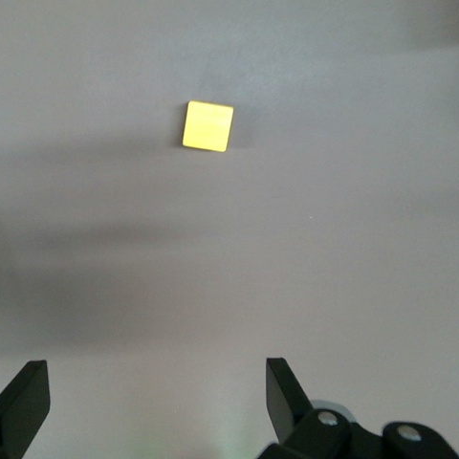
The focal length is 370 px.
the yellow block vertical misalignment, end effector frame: Up: 15.4 centimetres
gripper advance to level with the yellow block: 27.0 centimetres
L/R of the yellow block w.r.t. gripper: Right
